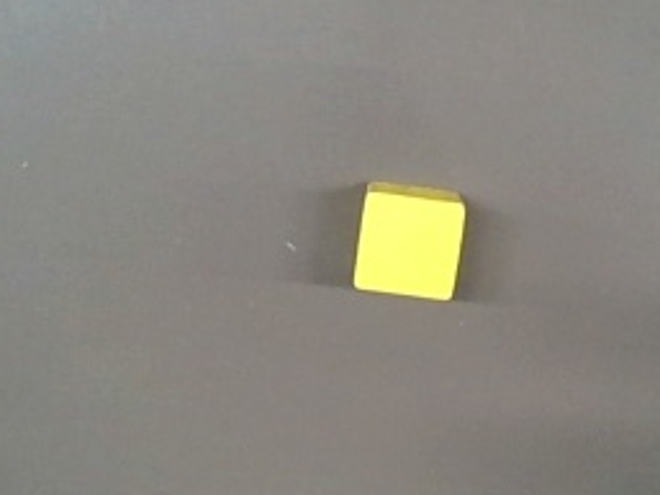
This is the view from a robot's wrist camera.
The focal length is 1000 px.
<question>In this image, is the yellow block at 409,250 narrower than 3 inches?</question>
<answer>yes</answer>
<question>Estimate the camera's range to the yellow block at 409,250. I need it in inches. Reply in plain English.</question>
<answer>19.6 inches, roughly.</answer>
